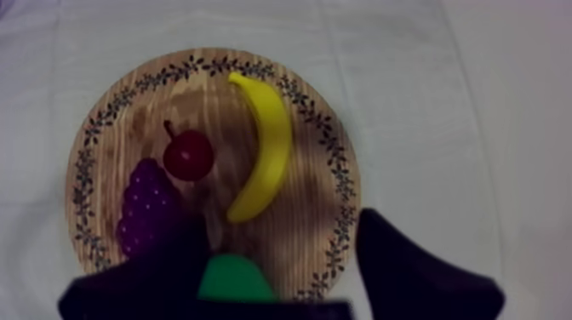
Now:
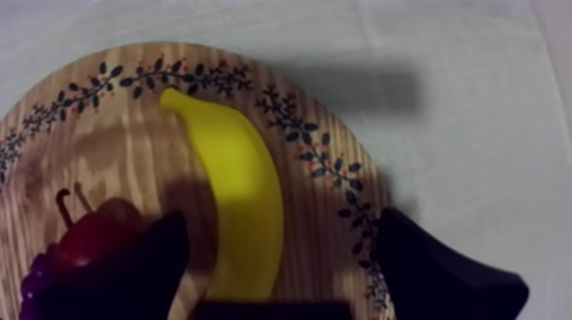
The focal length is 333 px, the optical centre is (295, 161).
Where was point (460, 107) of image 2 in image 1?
[390, 93]
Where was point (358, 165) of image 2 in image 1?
[329, 117]
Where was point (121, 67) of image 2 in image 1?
[202, 59]
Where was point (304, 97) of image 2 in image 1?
[301, 82]
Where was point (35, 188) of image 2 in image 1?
[139, 123]
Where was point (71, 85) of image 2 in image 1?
[170, 65]
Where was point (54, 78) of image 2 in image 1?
[158, 60]
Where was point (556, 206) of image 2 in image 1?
[464, 160]
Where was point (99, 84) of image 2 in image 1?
[189, 67]
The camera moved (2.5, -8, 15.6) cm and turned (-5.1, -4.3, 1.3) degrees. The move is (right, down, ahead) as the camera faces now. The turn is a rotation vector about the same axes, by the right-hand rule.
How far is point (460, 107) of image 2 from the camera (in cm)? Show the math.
Match in image 1: (390, 93)
Lens distortion: too large to triangulate
Estimated depth ≈ 20.4 cm
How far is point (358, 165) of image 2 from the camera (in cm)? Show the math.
Match in image 1: (329, 117)
Lens distortion: small
Without the rotation = (329, 117) rotated by (5.1, 4.3, -1.3) degrees = (354, 85)
Parallax in y = 85 − 165 = -80 px
Pixels from centre = 85 − 161 = -76 px
Depth = (focal length × move down − pixels from centre × move ahead) / parallax = (333 × (-8) − (-76) × 15.6) / (-80) = (-2664 − (-1185.6)) / (-80) = -1478.4 / (-80) = 18.5 cm
